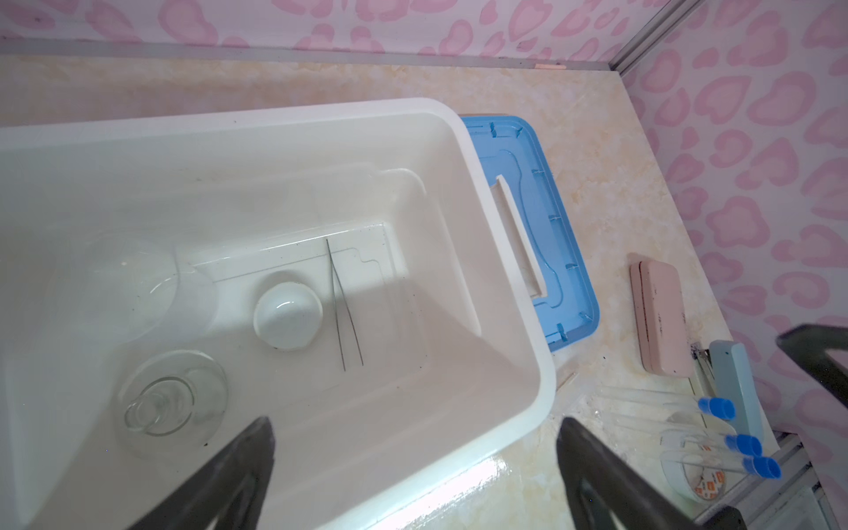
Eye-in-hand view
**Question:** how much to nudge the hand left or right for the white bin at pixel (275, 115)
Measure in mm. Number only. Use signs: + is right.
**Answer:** -88

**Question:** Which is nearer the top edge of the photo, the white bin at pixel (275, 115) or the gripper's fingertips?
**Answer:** the white bin at pixel (275, 115)

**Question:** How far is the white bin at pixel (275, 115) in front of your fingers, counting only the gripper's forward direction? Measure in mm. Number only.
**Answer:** 156

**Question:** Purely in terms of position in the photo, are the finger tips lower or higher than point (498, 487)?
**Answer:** higher

